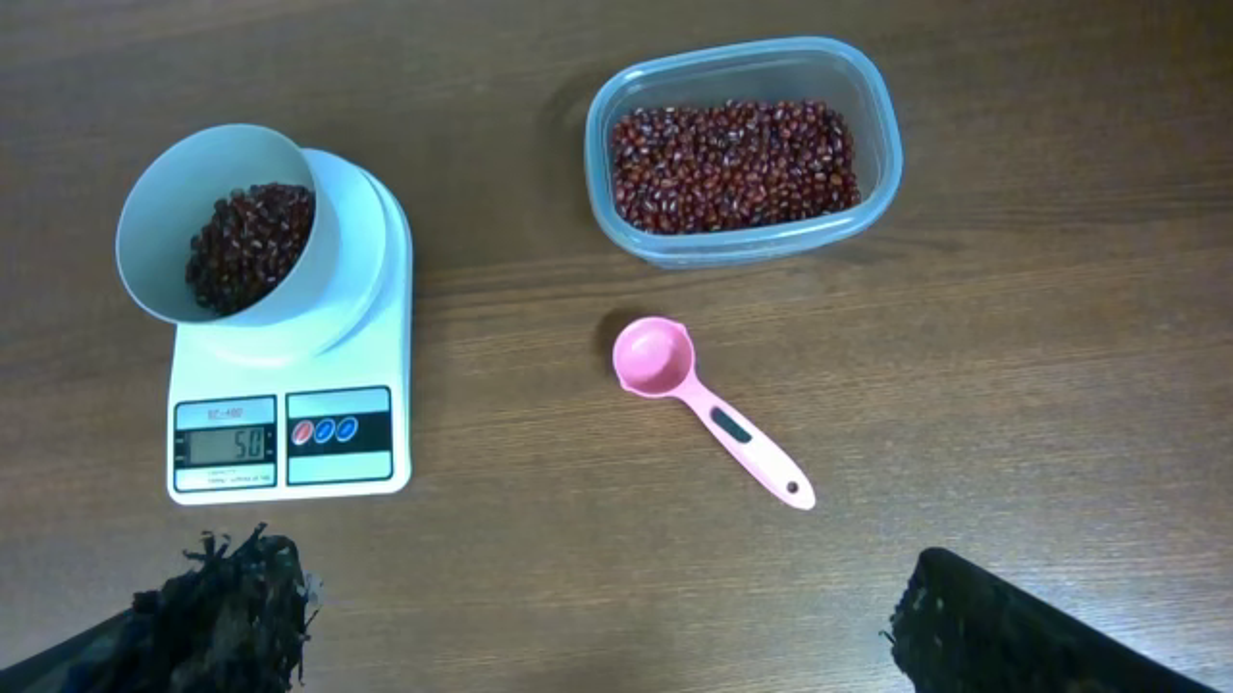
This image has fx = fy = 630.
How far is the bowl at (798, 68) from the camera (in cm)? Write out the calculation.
Actual span ≈ 16.3 cm
Edges: (586, 179), (895, 127)
Apparent span = sqrt((895 - 586)^2 + (179 - 127)^2) = 313 px
Depth = focal length * actual span / apparent span = 630 * 16.3 / 313 = 32.8 cm
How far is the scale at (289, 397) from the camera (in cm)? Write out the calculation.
Actual span ≈ 15.4 cm
Edges: (178, 327), (411, 327)
Apparent span = 411 - 178 = 233 px
Depth = focal length * actual span / apparent span = 630 * 15.4 / 233 = 41.6 cm
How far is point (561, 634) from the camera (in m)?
0.348
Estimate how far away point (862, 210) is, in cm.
31.2
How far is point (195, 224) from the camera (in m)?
0.385
